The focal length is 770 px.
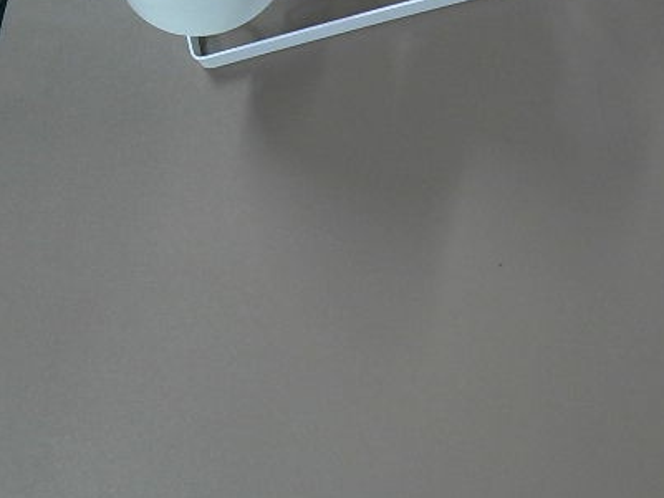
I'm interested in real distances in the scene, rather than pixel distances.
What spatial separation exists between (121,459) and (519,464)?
0.195 meters

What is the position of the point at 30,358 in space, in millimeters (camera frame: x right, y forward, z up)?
(-153, 399, -56)

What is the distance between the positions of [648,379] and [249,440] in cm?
19.2

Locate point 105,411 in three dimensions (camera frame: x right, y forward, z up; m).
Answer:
(-0.114, 0.391, -0.082)

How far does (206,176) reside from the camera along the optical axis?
0.392 meters

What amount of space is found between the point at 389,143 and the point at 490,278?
0.271ft

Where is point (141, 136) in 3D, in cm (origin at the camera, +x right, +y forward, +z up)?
(-9.6, 39.8, 5.7)

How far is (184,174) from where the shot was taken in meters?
0.393

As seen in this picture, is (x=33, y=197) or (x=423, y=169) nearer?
(x=423, y=169)

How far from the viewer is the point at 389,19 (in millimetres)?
382

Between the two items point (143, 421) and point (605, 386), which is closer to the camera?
point (605, 386)

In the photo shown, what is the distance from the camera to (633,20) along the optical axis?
0.362 meters

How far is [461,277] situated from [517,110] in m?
0.085

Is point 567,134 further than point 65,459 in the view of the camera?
No

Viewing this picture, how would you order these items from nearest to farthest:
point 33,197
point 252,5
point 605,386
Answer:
point 252,5 < point 605,386 < point 33,197

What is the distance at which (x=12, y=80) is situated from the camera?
0.410 metres

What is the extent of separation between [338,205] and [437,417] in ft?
0.372

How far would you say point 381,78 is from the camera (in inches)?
15.00

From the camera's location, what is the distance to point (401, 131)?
0.377 meters

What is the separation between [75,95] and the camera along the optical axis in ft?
1.328

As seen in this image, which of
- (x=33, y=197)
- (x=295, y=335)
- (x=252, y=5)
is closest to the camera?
(x=252, y=5)

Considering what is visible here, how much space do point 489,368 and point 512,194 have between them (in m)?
0.084

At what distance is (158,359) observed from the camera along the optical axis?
1.275ft
